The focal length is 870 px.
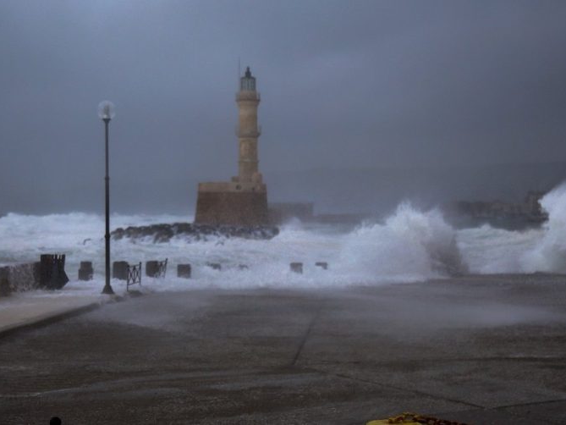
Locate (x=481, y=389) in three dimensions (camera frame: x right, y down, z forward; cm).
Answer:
(162, 145, 716)

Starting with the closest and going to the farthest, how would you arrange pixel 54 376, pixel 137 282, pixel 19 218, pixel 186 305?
1. pixel 54 376
2. pixel 186 305
3. pixel 137 282
4. pixel 19 218

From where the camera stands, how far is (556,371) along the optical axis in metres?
8.01

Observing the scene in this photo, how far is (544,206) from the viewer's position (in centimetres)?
3147

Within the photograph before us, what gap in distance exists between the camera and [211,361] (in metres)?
8.67

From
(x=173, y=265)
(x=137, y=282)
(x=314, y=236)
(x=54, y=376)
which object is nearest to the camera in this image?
(x=54, y=376)

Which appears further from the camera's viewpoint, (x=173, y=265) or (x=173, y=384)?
(x=173, y=265)

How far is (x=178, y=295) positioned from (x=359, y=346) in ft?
23.4

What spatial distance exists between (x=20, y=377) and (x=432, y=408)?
365 centimetres

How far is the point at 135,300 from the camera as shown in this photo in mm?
15198

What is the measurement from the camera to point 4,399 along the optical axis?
22.2 feet

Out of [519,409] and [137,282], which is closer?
[519,409]

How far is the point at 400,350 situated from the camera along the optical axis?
941 centimetres

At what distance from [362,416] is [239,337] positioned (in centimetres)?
436

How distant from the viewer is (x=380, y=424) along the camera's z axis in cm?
458

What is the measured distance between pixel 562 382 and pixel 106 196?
10123mm

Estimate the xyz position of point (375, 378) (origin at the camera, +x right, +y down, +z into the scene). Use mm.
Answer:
(811, 1464, 7695)

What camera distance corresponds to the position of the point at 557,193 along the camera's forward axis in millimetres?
31196

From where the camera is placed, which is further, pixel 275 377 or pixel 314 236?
pixel 314 236

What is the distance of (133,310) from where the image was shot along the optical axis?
13453 millimetres

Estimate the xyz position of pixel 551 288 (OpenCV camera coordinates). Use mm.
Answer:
(5593, 1580, 18307)

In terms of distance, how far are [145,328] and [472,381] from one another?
498 cm

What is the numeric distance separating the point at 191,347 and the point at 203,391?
2500 mm
